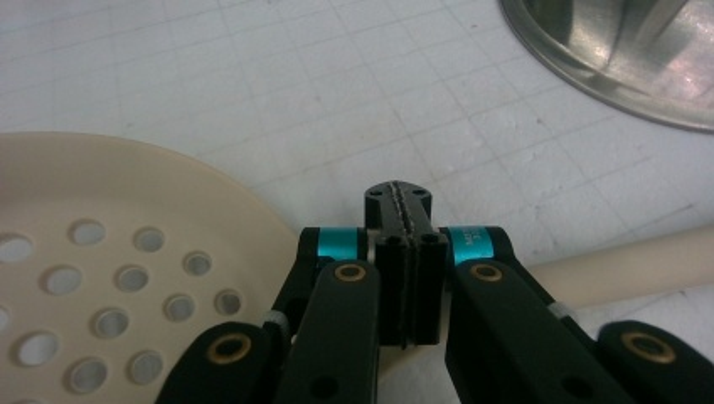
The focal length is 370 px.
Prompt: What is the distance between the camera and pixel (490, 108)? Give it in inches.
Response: 5.3 in

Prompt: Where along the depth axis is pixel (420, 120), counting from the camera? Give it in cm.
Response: 13.2 cm

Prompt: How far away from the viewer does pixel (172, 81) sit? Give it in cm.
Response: 14.3 cm

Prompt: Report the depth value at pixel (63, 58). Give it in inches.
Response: 6.0 in

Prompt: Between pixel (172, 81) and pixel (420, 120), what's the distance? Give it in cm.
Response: 9.8 cm

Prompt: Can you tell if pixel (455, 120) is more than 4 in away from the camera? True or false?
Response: True

